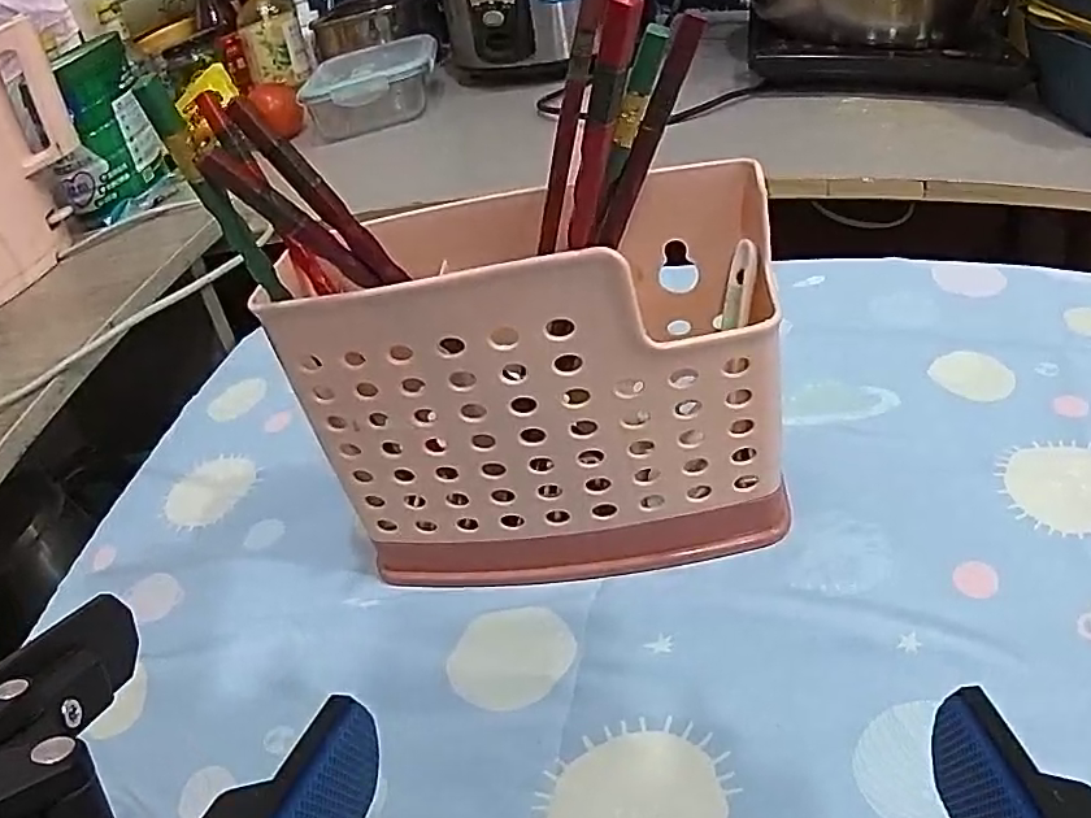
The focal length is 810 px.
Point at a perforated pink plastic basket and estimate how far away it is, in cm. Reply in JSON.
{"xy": [517, 416], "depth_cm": 28.3}
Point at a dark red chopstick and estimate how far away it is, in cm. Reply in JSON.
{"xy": [690, 24], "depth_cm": 18.9}
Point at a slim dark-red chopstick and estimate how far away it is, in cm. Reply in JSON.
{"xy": [625, 12], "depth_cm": 16.5}
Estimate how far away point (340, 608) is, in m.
0.339
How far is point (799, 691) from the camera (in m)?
0.281
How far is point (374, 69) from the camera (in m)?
0.716
